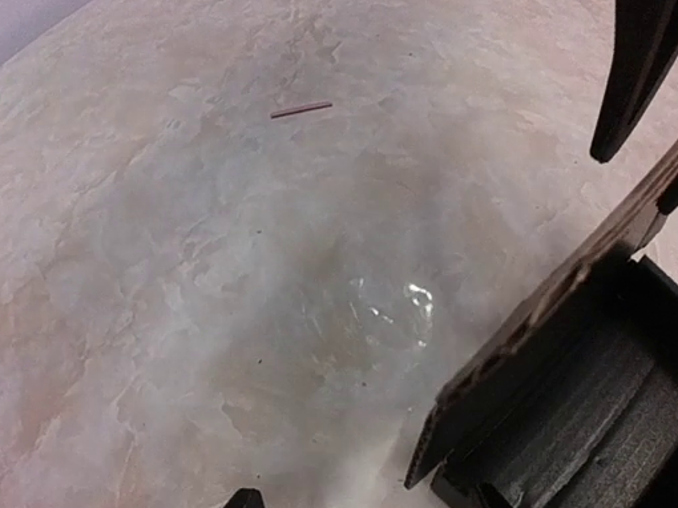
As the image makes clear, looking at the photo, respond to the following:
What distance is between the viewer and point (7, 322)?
18.0 centimetres

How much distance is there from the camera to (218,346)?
17.8cm

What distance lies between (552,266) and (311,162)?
0.418 feet

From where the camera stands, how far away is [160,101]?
263 mm

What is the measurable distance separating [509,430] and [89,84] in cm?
32.1

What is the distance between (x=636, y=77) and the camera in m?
0.094

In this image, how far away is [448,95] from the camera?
10.60 inches

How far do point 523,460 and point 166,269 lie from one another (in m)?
0.165

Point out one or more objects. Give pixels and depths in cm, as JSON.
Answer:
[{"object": "box", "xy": [624, 420], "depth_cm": 15.9}]

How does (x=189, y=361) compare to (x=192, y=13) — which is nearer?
(x=189, y=361)

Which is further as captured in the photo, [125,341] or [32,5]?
[32,5]

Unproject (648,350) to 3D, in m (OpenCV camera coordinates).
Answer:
(0.137, 0.042, 0.174)

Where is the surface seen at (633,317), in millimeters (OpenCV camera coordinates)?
(131, 27, 180)

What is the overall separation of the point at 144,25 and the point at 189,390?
11.59 inches

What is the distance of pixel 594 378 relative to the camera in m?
0.169

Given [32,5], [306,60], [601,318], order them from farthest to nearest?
[32,5], [306,60], [601,318]

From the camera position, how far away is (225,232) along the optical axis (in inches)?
8.22

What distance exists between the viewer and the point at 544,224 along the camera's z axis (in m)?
0.215
